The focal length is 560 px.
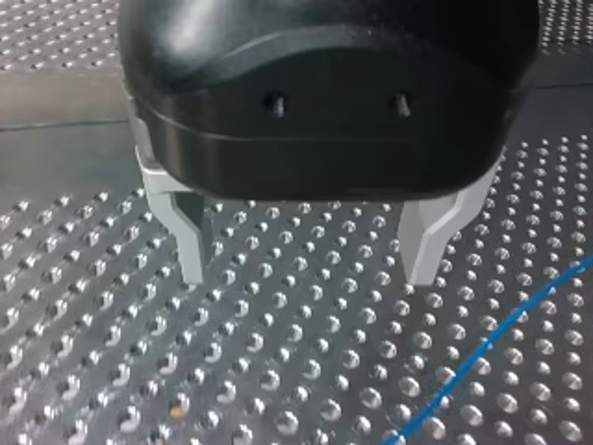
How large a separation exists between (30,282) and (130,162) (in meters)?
0.100

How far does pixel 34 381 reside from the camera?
0.221 meters

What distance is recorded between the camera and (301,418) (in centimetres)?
23.2

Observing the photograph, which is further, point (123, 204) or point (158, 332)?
point (123, 204)

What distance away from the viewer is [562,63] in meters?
0.539

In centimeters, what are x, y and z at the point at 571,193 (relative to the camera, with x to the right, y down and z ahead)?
(18.3, -1.9, 38.7)

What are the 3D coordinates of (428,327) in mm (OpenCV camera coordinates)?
(65, 52, 280)

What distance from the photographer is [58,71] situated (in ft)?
1.257

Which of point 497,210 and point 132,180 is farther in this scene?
point 497,210

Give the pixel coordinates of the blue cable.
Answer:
(493,336)

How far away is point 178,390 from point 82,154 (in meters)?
0.164

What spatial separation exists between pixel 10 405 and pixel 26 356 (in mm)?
22

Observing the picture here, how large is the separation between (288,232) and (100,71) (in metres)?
0.191

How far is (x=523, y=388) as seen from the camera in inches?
10.41

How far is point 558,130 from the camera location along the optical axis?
446 mm

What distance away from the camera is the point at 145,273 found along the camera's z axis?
0.271m

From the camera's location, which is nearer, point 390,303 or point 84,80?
point 390,303

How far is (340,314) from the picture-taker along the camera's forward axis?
275 mm
